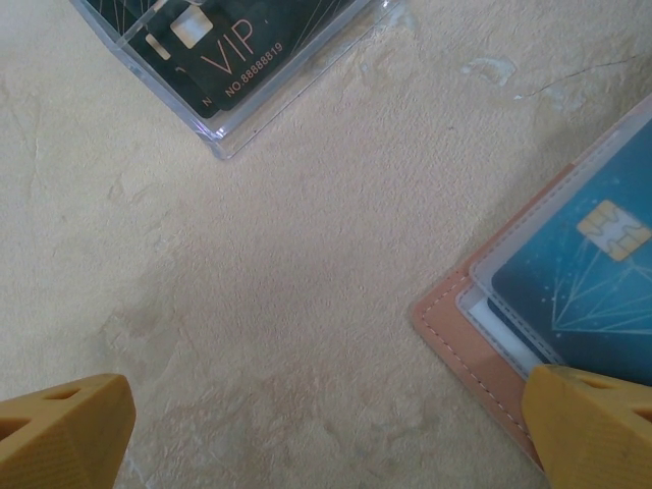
> how far apart the point at (x=413, y=165) and the teal credit card seen at (x=585, y=275)
Reply in plain English.
I'd say 5 cm.
> Are the camera and the teal credit card seen at (x=585, y=275) separated by more than 4.5 cm?
yes
> How much more distant than the point at (x=475, y=363) is the point at (x=370, y=83)? Reply in plain English.
Around 3 cm deeper.
> Roughly how far is the point at (x=470, y=100) from the point at (x=370, y=83) in the actual scene? Reply in plain English.
Best guess: 3 cm.
> Depth of the point at (x=413, y=165) from the viewer? Reply in plain English.
Roughly 12 cm.
> I need to know which is nearer the camera, the point at (x=470, y=100) or the point at (x=159, y=139). Reply in plain English.
The point at (x=470, y=100) is the nearer one.
